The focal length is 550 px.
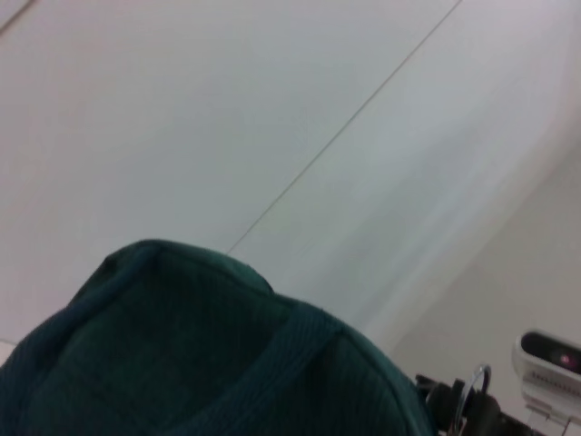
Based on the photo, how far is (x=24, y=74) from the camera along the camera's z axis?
36.0 cm

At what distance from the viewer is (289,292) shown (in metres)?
0.82

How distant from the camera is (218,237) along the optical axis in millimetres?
609

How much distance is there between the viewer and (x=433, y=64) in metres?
0.73

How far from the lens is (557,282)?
1546 millimetres

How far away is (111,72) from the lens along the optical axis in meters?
0.40

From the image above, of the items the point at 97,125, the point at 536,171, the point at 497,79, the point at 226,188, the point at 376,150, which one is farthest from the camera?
the point at 536,171

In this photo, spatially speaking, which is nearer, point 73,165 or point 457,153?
point 73,165

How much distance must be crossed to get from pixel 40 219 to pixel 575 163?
5.250ft

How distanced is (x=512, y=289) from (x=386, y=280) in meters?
0.63

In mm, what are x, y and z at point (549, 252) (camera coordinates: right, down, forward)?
(747, 91, 1574)

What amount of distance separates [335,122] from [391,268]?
20.42 inches

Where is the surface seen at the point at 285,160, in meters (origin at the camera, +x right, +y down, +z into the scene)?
(0.001, -0.067, 0.612)

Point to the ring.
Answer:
[472, 388]

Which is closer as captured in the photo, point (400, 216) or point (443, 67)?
point (443, 67)

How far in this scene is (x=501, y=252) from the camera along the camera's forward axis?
159.7cm

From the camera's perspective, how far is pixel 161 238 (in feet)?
1.79

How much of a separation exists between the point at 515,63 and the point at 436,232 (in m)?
0.38
